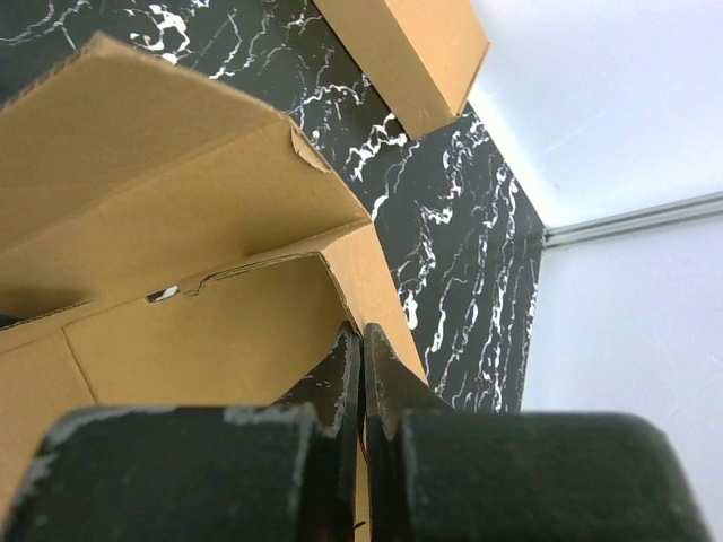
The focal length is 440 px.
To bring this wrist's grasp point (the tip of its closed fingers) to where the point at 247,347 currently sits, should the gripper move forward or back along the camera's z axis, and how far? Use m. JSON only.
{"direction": "forward", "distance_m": 0.058}

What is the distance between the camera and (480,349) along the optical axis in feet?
1.781

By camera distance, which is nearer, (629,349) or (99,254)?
(99,254)

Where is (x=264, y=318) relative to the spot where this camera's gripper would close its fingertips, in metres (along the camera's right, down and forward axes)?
(-0.044, 0.000, 0.053)

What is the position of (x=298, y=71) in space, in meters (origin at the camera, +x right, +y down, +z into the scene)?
(-0.060, -0.181, 0.390)

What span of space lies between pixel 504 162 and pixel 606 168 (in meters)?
0.160

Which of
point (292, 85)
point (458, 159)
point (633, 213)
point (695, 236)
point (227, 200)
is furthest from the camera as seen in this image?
point (633, 213)

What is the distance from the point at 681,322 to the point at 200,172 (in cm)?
65.9

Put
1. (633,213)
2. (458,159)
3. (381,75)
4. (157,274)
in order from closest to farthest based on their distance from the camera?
(157,274)
(381,75)
(458,159)
(633,213)

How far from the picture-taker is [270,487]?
0.031m

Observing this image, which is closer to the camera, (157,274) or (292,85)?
(157,274)

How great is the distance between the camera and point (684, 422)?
52.0 centimetres

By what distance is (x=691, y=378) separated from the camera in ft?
1.785

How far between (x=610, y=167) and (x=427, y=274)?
407 mm

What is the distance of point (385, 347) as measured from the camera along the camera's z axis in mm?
119

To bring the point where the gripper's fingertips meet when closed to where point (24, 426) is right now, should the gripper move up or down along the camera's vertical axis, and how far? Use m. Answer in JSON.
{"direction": "down", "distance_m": 0.053}

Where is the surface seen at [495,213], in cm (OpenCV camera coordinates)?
(18.5, -8.9, 63.3)

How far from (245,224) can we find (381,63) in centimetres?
33.0

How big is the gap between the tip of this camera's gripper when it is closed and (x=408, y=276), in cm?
31.4

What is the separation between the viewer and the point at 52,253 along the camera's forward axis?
0.193 m

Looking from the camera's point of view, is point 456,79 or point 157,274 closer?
point 157,274

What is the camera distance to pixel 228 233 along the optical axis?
0.188 m

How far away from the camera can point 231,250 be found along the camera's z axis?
7.67 inches

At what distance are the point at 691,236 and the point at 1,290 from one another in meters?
0.809

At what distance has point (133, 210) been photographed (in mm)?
178

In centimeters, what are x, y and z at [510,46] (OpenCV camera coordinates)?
(19.2, -30.5, 58.5)

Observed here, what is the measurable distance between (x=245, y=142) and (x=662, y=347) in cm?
63.3
